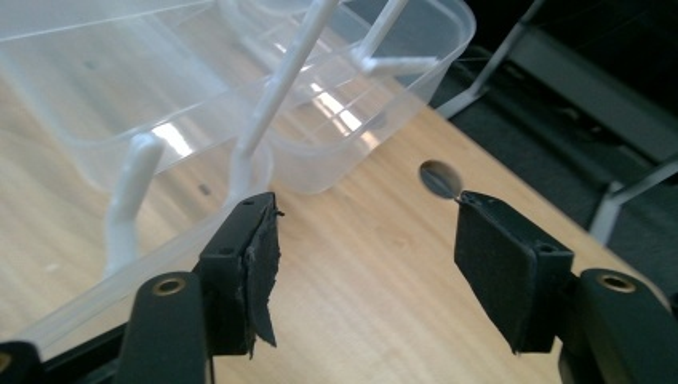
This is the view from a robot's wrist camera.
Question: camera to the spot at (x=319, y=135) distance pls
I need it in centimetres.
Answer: 34.5

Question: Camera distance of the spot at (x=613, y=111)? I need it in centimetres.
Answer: 130.0

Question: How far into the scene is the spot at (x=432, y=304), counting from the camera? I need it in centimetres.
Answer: 27.5

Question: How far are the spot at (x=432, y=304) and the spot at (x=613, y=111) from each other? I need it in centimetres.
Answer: 146.0

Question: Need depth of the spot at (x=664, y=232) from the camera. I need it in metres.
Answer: 1.453

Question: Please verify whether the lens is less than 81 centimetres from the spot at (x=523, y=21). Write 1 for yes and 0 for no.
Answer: 0

